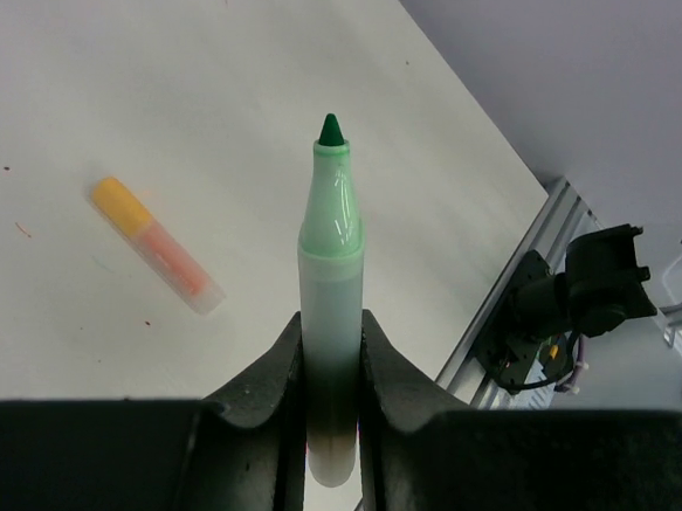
[INFO] sensor-to-point at x=380, y=5 distance: 62.8 cm
[INFO] camera-to-point at x=598, y=354 distance: 60.2 cm
[INFO] the point at x=353, y=128 depth (from camera): 50.2 cm
[INFO] the point at x=126, y=184 vs the point at x=555, y=154 closest: the point at x=126, y=184
